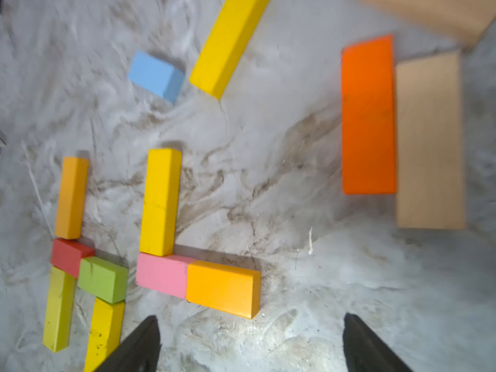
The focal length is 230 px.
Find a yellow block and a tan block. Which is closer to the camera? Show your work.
Yellow block: pixel (160, 201), depth: about 20.9 cm
Tan block: pixel (430, 140), depth: about 12.7 cm
Depths: 12.7 < 20.9
Closer to the camera: tan block
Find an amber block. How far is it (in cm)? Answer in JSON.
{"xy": [223, 288], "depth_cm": 17.6}
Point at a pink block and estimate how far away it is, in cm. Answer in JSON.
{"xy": [160, 276], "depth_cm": 20.3}
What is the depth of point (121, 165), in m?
0.258
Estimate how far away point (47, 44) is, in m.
0.349
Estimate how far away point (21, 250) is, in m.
0.344
